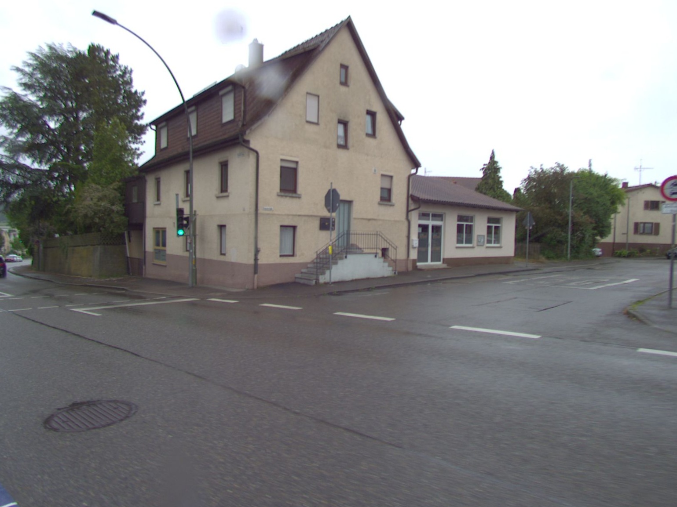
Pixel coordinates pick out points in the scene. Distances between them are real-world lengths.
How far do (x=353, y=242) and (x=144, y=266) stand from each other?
1580 cm

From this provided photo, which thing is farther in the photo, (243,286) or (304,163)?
(304,163)

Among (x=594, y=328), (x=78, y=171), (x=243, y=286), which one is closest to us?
(x=594, y=328)

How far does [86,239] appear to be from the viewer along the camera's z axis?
28.1 m

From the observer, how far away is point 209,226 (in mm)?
18403

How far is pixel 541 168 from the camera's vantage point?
39089 millimetres

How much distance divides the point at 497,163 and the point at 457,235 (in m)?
31.4

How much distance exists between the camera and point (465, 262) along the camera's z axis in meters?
25.1

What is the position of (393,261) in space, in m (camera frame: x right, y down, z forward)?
(2.57, 0.38, 21.03)

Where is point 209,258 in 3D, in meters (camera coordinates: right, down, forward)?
(-5.50, 0.20, 18.48)

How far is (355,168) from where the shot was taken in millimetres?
19281

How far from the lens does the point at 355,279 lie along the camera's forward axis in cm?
1801

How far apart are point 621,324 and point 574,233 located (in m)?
28.7

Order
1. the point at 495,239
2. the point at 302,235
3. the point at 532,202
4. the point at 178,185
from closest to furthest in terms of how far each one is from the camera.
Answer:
the point at 302,235 < the point at 178,185 < the point at 495,239 < the point at 532,202

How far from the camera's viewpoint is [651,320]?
9.12 m

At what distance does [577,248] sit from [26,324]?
35.7m

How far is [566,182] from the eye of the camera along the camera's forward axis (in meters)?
34.0

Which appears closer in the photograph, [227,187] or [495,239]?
[227,187]

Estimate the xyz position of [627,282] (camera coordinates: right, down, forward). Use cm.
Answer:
(1233, 120, 1930)

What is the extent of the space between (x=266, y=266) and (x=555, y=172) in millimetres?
31365

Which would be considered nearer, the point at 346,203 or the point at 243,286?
the point at 243,286

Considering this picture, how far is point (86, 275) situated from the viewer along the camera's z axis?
27812 millimetres

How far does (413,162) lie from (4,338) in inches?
706
